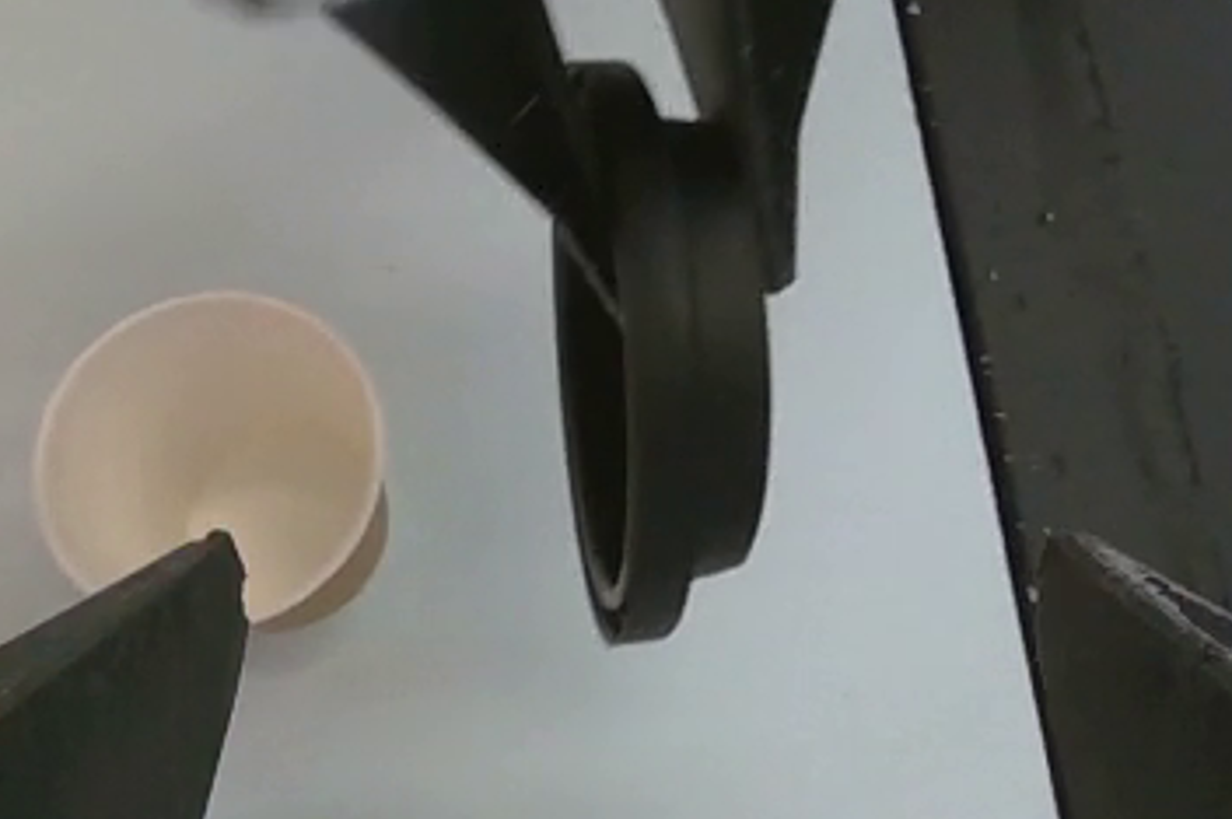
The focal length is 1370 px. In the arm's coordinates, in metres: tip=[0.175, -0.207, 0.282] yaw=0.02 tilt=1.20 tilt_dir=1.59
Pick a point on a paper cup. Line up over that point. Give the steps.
Paper cup: pixel (215, 411)
Going straight down, the gripper lands at: (640, 659)
Error right in the image ≈ -0.128 m
Error up in the image ≈ 0.102 m
Image right, in the arm's axes = (cos(yaw), sin(yaw)) = (cos(0.02), sin(0.02)) = (1.000, 0.020)
Image up, in the arm's axes = (-sin(yaw), cos(yaw)) = (-0.020, 1.000)
Move = error right × image right + error up × image up = -0.128 × (1.000, 0.020) + 0.102 × (-0.020, 1.000) = (-0.130, 0.099) m
New position = tip + move = (0.175, -0.207) + (-0.130, 0.099) = (0.045, -0.108) m
Distance to move = √((-0.130)² + 0.099²) = 0.163 m
Lined up before moving (within 0.02 m)? 0.163 ≥ 0.02, so no
